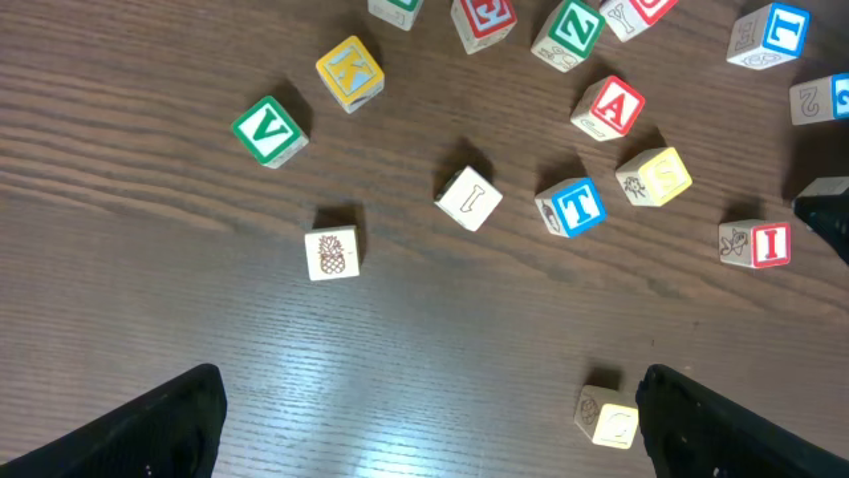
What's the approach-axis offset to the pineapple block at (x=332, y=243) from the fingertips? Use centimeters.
16.3 centimeters in the pointing direction.

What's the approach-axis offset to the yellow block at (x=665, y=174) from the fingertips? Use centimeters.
20.4 centimeters in the pointing direction.

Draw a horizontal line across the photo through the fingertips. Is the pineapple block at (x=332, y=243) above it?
Yep.

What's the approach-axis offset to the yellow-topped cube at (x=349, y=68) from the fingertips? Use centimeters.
20.1 centimeters in the pointing direction.

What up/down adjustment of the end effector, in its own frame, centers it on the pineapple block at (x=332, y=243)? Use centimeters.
Move 4.6 centimeters down.

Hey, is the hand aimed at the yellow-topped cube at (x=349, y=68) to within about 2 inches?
Nope.

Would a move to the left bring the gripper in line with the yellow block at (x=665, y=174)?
Nope.

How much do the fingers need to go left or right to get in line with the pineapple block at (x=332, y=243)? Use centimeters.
About 5.8 centimeters left.

